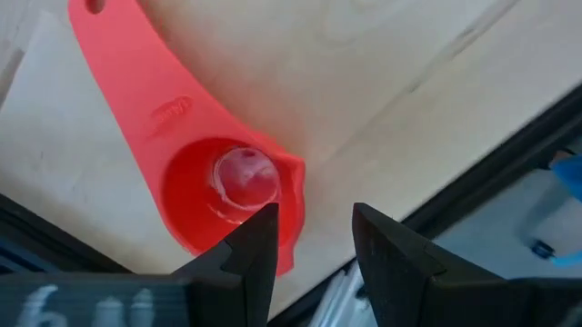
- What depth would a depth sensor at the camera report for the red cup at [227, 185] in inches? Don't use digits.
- Six inches.
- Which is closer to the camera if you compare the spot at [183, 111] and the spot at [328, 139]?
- The spot at [183, 111].
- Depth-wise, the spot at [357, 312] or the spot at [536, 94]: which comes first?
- The spot at [536, 94].
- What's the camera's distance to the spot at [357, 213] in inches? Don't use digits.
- Four inches.
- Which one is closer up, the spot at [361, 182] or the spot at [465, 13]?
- The spot at [465, 13].
